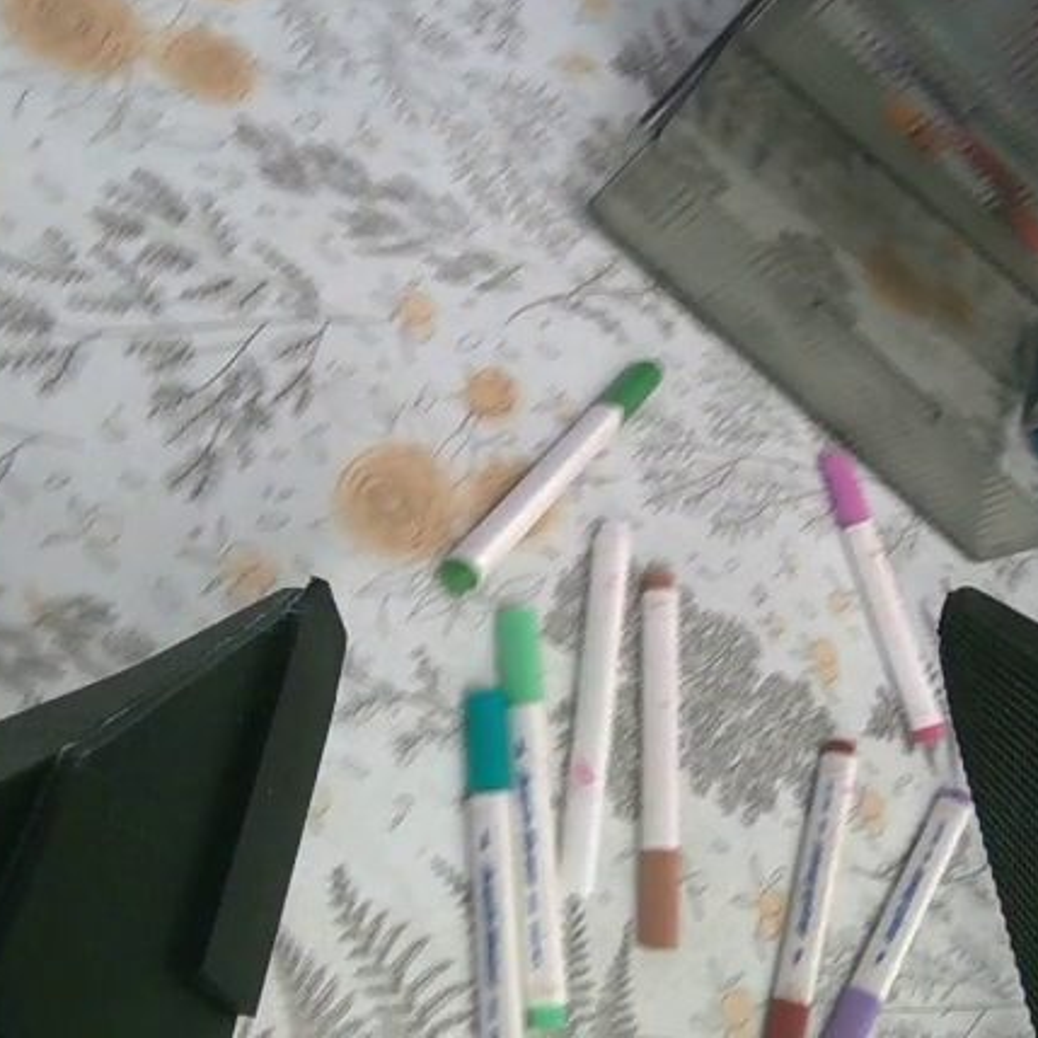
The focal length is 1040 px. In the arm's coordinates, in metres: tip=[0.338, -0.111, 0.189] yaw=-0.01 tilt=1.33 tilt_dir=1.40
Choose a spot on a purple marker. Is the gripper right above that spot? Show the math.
Purple marker: at (838, 470)
Going straight down, the gripper lands at: (283, 752)
Gap right in the picture: about 0.211 m
Gap up in the picture: about 0.132 m
Picture right, in the arm's axes = (cos(yaw), sin(yaw)) = (cos(-0.01), sin(-0.01)) = (1.000, -0.010)
Picture up, in the arm's axes = (-sin(yaw), cos(yaw)) = (0.010, 1.000)
Move = gap right * picture right + gap up * picture up = 0.211 * (1.000, -0.010) + 0.132 * (0.010, 1.000) = (0.212, 0.130) m
Target = tip + move = (0.338, -0.111) + (0.212, 0.130) = (0.550, 0.019) m
Distance to move = sqrt(0.212^2 + 0.130^2) = 0.249 m
Lined up (within 0.02 m)? 0.249 >= 0.02, so no
